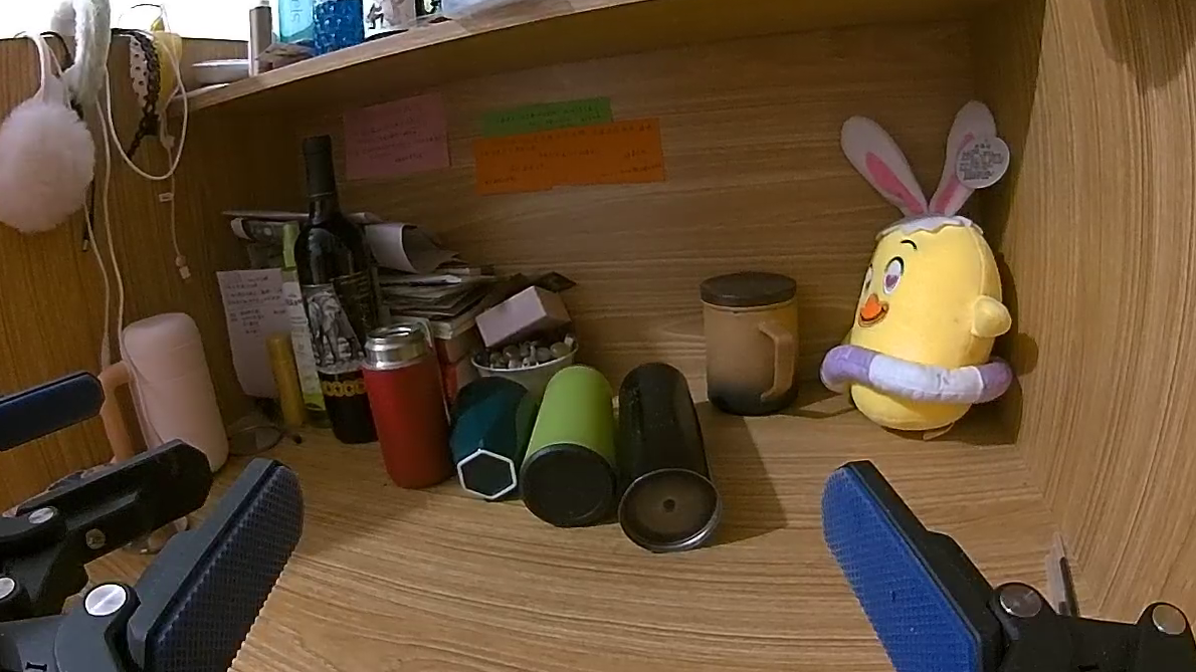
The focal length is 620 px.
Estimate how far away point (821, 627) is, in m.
0.28
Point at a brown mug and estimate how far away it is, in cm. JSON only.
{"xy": [752, 322], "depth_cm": 51.6}
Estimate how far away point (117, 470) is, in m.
0.12
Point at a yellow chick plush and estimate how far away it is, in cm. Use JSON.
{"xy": [914, 364], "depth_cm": 39.4}
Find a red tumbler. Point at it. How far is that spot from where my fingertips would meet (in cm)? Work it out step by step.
Where the fingertips would meet: pixel (561, 467), depth ≈ 12.9 cm
Red tumbler: pixel (400, 359), depth ≈ 46.7 cm
Ahead = object depth - fingertip depth = 46.7 - 12.9 = 33.8 cm
Right of the fingertips ≈ -12.1 cm
Down from the fingertips ≈ 1.2 cm
Total distance = √(ahead² + right² + down²) = √(33.8² + (-12.1)² + 1.2²) = 35.9 cm
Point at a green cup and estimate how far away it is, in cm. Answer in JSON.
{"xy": [568, 472], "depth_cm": 40.4}
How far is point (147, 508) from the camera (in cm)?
11.8
